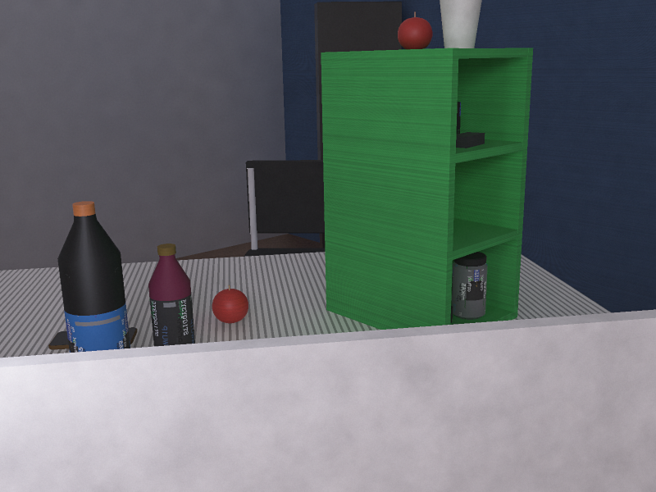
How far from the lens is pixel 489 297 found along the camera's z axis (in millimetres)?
1376

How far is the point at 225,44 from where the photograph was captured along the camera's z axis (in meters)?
4.482

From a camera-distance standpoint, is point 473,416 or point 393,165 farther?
point 393,165

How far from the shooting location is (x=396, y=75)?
3.794 ft

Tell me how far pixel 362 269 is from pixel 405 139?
0.278 metres

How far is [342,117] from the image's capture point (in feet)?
4.171

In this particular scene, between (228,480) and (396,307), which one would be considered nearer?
(228,480)

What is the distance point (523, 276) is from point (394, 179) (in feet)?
1.843

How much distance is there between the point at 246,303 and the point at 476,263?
45.3 cm

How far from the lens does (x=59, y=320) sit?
138.8 cm

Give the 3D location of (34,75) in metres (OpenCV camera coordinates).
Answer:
(-1.621, -0.941, 3.742)

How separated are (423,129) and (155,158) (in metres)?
3.429

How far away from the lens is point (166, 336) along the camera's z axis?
113.3 cm

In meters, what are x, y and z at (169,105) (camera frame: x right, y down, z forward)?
(-1.008, -0.893, 4.300)

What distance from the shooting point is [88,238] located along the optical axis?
96.4 centimetres

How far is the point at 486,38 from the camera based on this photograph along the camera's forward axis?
11.454 feet

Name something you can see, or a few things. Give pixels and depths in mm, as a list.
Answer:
- bottle (93, 285): 966 mm

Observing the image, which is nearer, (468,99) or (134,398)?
(134,398)
